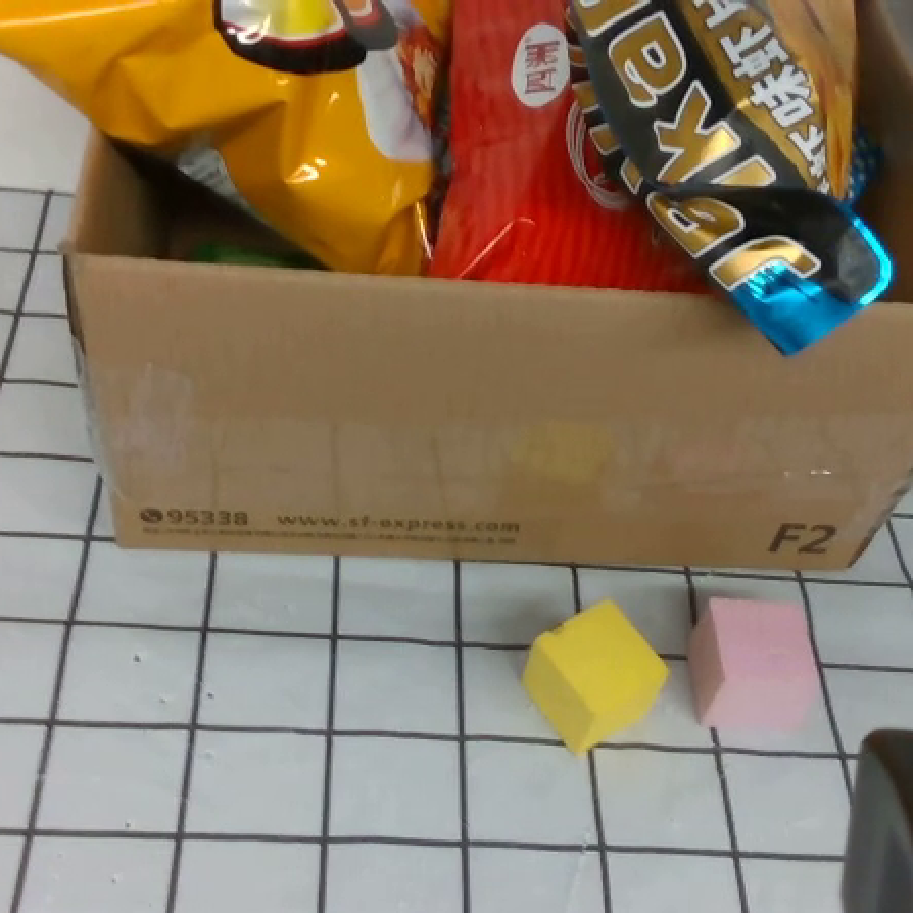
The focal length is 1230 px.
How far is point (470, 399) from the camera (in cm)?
41.8
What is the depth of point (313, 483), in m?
0.452
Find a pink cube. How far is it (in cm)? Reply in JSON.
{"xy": [754, 675], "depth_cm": 44.7}
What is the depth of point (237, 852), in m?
0.415
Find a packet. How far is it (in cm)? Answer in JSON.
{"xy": [713, 101], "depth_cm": 37.9}
